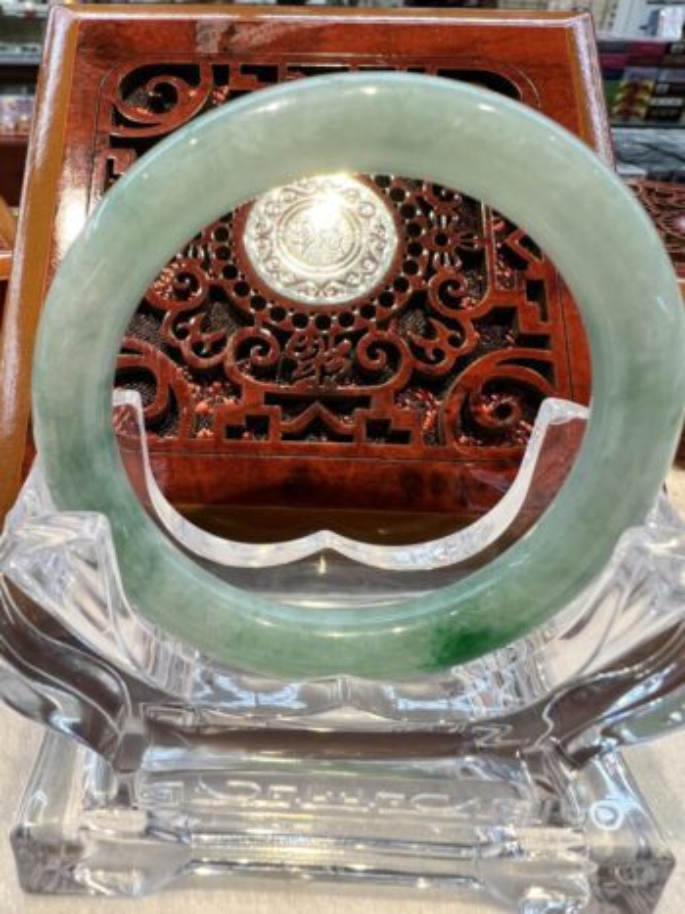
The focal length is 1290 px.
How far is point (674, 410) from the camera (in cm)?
14.8
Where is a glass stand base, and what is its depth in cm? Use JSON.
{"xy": [341, 819], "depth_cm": 15.8}
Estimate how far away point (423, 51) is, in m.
0.204
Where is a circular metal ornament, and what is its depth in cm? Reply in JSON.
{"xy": [321, 239], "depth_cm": 20.0}
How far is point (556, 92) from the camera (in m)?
0.202
